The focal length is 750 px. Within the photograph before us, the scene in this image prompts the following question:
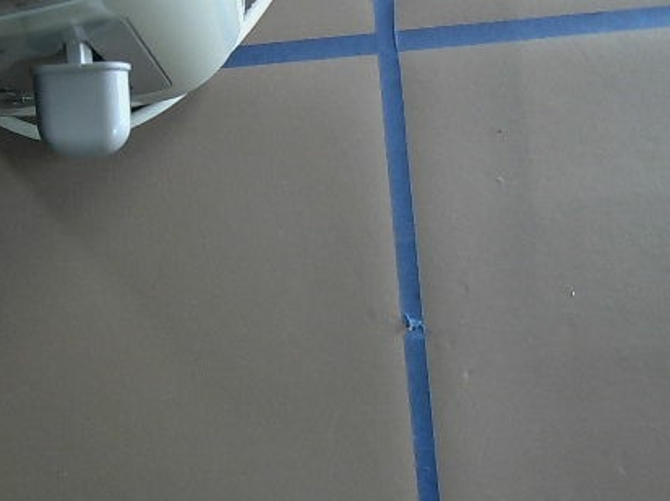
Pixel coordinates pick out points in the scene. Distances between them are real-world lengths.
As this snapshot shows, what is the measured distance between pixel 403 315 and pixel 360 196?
0.197 feet

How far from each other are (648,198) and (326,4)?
179 mm

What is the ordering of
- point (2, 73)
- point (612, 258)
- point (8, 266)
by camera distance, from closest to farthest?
point (2, 73) → point (8, 266) → point (612, 258)

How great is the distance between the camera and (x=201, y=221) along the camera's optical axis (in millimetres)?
355

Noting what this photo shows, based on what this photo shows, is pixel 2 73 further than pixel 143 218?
No

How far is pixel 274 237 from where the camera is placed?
358 mm

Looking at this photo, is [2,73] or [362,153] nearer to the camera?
[2,73]

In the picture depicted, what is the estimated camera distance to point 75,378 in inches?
13.87

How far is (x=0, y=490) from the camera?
1.151ft

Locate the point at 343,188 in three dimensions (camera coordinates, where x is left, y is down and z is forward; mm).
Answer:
(-4, -29, 360)

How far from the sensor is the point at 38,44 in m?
0.206

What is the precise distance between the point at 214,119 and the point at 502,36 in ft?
0.467

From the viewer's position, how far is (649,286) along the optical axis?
0.374 m

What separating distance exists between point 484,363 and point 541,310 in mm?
37

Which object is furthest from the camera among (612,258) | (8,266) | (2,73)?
(612,258)

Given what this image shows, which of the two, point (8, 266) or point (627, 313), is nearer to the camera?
point (8, 266)

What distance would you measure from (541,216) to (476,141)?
0.047 meters

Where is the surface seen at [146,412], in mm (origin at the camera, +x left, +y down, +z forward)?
(90, 78, 356)

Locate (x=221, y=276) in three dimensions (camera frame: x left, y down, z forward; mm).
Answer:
(54, 12, 357)

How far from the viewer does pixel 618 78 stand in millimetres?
369

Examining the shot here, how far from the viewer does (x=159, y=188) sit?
35.3 cm

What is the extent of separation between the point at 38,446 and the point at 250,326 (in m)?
0.117

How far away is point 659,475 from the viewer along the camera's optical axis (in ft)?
1.237
